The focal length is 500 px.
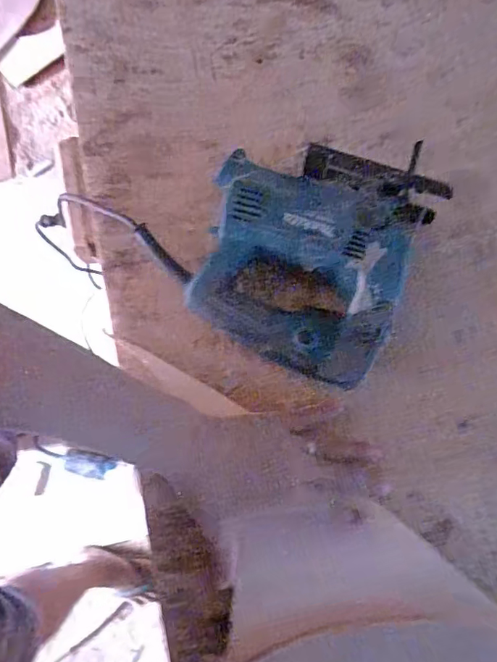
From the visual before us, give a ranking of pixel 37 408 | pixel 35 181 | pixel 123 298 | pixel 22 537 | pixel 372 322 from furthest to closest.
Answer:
pixel 35 181
pixel 22 537
pixel 123 298
pixel 372 322
pixel 37 408

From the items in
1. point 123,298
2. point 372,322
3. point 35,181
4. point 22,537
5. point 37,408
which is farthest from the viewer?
point 35,181

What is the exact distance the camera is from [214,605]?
424 millimetres

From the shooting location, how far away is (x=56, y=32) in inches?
54.76

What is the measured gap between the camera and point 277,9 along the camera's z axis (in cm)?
56.6

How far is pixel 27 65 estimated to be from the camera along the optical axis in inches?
55.70

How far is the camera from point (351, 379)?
441mm

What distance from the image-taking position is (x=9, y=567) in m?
1.112

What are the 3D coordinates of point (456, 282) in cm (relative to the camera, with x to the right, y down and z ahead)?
(20.4, -4.7, 48.9)

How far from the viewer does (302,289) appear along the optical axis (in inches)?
17.48

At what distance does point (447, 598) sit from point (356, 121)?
46.8 centimetres

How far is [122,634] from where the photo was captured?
1.160 m

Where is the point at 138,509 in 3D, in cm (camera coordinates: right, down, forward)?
(-26.3, 42.8, 119.1)

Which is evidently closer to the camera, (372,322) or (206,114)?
(372,322)

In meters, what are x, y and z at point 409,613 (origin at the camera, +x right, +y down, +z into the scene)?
(0.136, 0.237, 0.418)

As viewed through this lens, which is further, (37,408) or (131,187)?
(131,187)

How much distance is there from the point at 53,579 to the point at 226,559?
0.648 m

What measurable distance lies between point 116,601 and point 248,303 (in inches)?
38.64

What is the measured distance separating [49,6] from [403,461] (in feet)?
5.139

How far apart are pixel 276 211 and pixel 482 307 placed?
0.740 ft

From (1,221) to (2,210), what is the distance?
1.38 inches

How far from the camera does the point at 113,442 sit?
1.300 ft

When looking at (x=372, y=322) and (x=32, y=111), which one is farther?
(x=32, y=111)
